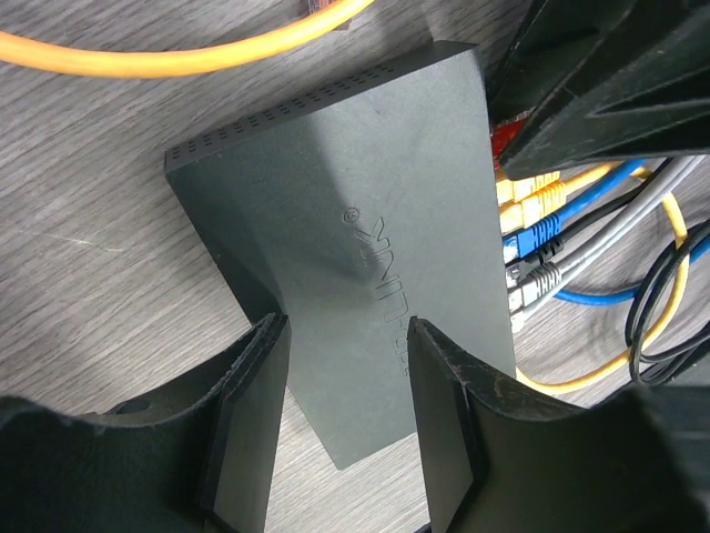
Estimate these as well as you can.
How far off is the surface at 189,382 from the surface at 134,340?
about 0.092 meters
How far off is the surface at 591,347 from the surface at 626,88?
about 0.222 meters
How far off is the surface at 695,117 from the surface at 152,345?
about 0.198 meters
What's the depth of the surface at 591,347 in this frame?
about 0.293 meters
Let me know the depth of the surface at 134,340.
about 0.163 meters
